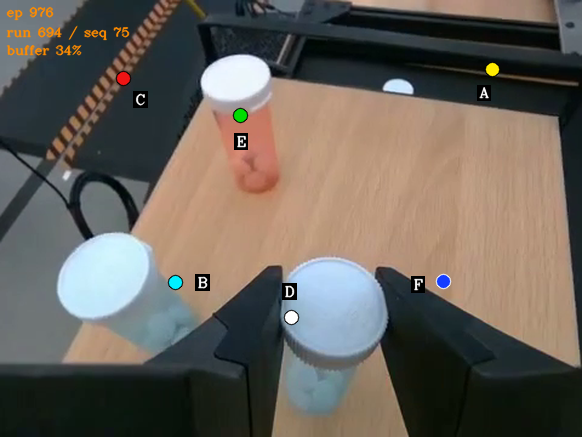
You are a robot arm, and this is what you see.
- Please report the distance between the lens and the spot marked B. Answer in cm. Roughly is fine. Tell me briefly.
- It's about 17cm away.
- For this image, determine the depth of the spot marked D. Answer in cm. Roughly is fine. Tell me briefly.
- Somewhere near 9cm.
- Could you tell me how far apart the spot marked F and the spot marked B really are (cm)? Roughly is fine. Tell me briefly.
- 12cm or so.
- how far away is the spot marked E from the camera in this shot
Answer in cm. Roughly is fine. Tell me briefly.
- Its depth is about 15cm.
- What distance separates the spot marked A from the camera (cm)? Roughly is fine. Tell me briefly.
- Somewhere near 44cm.
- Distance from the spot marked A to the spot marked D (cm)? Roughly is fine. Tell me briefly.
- The distance is about 45cm.
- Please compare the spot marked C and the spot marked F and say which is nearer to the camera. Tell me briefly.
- That's the spot marked F.
